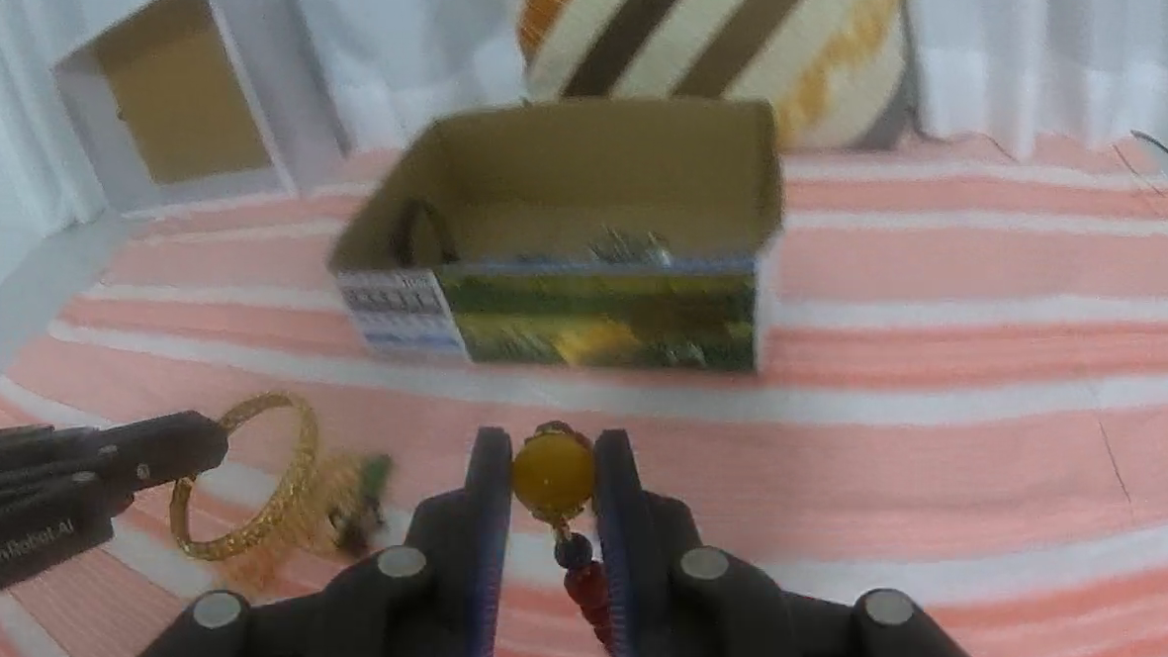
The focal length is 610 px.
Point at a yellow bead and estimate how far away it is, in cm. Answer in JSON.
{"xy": [551, 472], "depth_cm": 10.9}
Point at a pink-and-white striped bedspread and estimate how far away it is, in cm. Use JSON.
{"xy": [1024, 405], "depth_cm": 26.6}
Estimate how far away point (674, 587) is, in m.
0.07
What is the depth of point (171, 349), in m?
0.49
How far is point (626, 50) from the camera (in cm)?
51.4
